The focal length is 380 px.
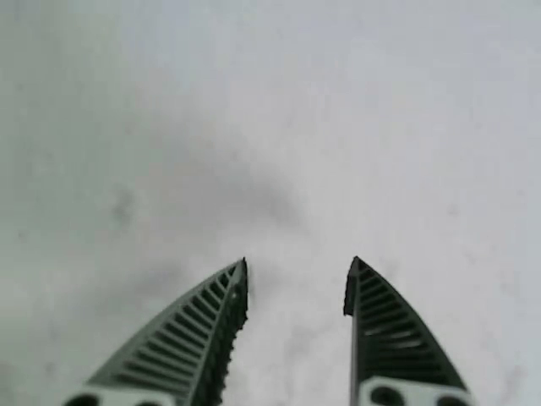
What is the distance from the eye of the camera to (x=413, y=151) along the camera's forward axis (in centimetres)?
17.2

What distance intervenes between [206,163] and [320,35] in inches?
3.02

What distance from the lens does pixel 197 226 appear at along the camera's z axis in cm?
15.5

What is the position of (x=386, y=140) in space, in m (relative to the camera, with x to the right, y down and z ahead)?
(0.051, -0.028, 0.171)

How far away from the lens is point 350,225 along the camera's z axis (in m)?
0.165

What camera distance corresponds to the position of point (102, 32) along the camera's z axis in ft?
0.511

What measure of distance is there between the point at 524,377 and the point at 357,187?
115 mm

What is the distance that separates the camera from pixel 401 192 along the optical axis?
17.0 cm

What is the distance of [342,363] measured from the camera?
16.0 centimetres

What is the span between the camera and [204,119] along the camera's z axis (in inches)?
6.27

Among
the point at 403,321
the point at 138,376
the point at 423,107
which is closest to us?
the point at 138,376

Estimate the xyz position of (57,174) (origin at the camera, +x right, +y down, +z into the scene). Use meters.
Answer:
(-0.083, -0.011, 0.149)

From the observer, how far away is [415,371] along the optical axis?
94 millimetres

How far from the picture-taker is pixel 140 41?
15.8cm

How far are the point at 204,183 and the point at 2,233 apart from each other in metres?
0.078

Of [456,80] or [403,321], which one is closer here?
[403,321]

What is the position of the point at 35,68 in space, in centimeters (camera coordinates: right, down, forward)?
(-9.3, -5.3, 15.1)

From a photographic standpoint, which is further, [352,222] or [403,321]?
[352,222]

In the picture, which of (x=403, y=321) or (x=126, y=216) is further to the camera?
(x=126, y=216)

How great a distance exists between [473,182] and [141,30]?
0.523ft

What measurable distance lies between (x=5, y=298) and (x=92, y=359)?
40 millimetres

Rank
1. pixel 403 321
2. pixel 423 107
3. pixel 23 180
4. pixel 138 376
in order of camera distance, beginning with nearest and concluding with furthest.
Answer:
pixel 138 376, pixel 403 321, pixel 23 180, pixel 423 107

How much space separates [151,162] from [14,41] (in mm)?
71
